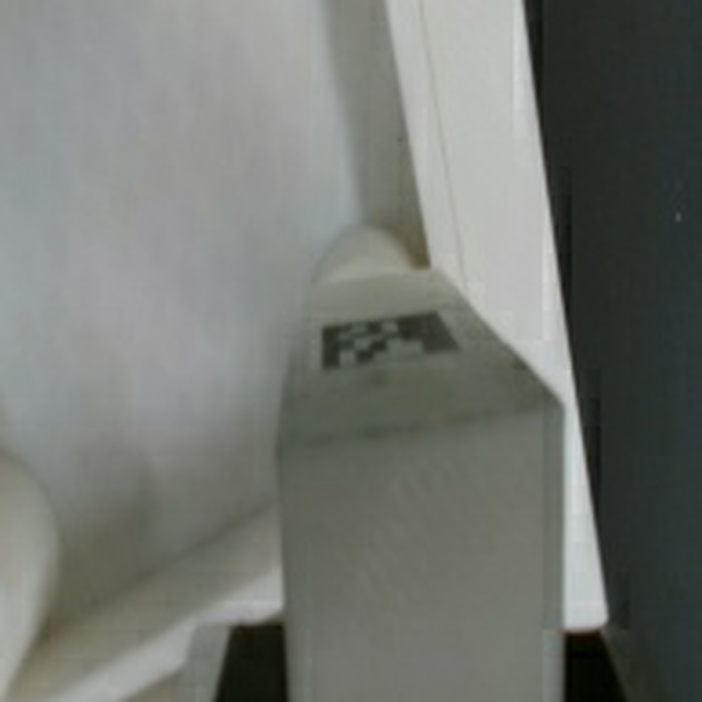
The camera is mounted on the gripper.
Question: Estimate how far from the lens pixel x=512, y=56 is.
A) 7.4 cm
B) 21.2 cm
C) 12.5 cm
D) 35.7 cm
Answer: C

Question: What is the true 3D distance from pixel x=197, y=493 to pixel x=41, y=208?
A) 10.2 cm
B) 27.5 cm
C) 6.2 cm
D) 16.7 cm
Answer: C

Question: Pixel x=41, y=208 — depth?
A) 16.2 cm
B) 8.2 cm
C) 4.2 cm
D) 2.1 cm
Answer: A

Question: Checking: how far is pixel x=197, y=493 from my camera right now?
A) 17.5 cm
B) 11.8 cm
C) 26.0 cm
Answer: A

